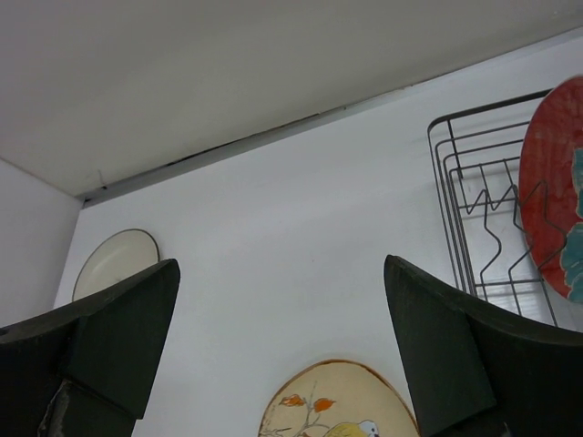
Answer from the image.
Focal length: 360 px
In order to align with the red plate at (551,158), should the arm translate left or right?
(A) right (B) left
(A) right
how far forward along the gripper's pointing direction is the red plate at (551,158) relative to the finger tips
(A) 0.390m (B) 0.214m
(B) 0.214m
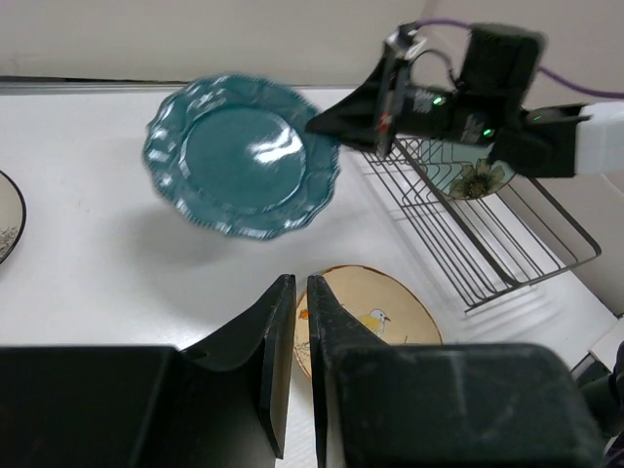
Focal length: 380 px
In order to align with the teal plate at (230,156), should the arm translate left or right?
(A) left (B) right
(A) left
how far forward along the gripper's pointing direction is the teal plate at (230,156) relative to the finger tips
(A) 0.417m (B) 0.237m
(B) 0.237m
